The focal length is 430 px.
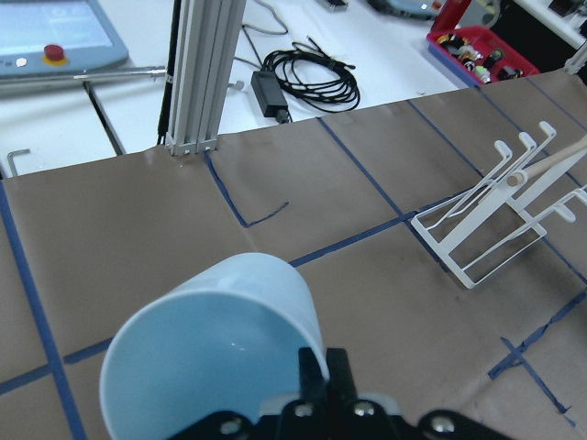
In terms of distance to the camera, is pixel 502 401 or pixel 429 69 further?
pixel 429 69

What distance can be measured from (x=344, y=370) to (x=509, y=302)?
0.606m

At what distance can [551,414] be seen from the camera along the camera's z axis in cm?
52.7

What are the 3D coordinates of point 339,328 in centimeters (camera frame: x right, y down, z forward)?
(5.5, 13.4, 53.2)

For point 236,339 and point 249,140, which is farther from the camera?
point 249,140

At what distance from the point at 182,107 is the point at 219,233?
17.1 cm

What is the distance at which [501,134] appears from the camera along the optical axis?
1024 millimetres

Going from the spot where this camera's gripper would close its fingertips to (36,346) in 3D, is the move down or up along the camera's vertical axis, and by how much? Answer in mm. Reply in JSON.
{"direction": "down", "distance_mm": 65}

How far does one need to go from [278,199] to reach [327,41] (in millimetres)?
881

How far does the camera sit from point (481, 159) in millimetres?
903

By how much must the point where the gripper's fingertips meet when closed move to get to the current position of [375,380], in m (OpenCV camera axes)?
(0.080, 0.127, 0.333)

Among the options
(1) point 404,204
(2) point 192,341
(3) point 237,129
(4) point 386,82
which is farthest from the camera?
(4) point 386,82

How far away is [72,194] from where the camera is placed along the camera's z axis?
0.556m

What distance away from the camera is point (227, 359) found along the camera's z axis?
0.195 meters

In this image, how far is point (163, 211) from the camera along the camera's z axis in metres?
0.579

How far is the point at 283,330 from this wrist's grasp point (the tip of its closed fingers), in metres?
0.042

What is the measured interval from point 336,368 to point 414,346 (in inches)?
17.33

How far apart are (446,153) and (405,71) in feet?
1.805

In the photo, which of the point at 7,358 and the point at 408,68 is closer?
the point at 7,358

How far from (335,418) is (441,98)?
42.73 inches

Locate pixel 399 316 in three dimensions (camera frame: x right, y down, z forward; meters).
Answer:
(0.139, 0.128, 0.573)

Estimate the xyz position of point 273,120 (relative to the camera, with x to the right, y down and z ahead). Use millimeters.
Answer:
(-48, -222, 934)

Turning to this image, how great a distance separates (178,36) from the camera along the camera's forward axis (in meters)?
0.482

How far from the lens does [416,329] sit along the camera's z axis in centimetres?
56.6

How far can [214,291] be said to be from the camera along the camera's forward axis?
14.4cm

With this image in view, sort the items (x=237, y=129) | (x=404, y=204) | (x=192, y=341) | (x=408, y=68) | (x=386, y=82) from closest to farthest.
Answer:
(x=192, y=341)
(x=404, y=204)
(x=237, y=129)
(x=386, y=82)
(x=408, y=68)

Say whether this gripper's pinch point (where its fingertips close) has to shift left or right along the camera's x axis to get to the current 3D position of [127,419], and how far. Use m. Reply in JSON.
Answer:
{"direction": "left", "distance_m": 0.071}
